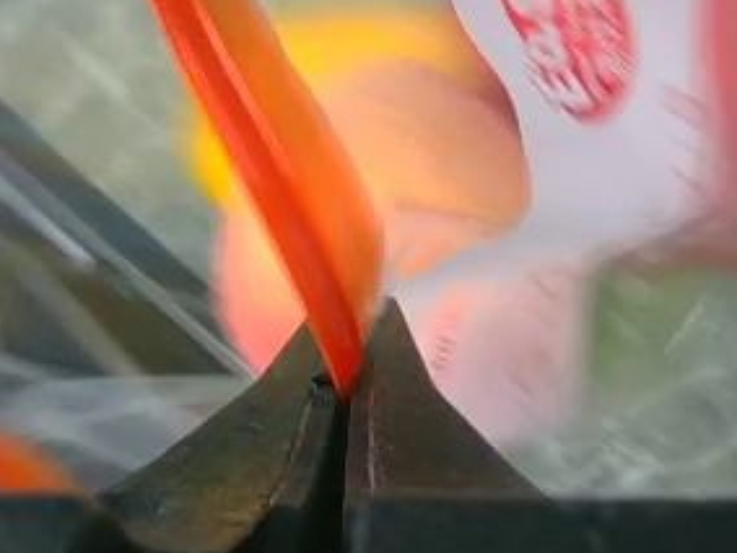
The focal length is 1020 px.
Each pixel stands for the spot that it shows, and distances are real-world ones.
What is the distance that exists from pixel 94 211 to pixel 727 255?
318mm

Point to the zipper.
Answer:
(206, 3)

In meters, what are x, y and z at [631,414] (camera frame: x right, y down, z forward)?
(0.102, 0.053, 0.397)

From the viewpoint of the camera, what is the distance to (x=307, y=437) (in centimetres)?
9.4

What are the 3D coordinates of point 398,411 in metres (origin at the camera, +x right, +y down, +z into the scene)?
(0.003, 0.013, 0.099)

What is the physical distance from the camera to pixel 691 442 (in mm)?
386

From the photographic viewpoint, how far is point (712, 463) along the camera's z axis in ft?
1.258

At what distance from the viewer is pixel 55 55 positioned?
21.02 inches

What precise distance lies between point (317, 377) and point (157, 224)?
0.415 m

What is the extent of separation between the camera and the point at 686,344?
0.383 m

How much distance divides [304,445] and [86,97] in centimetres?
46.9

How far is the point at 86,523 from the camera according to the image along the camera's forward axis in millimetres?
37

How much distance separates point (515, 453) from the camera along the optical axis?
1.389 feet

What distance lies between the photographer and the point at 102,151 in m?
0.524

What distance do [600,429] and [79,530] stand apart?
385 millimetres
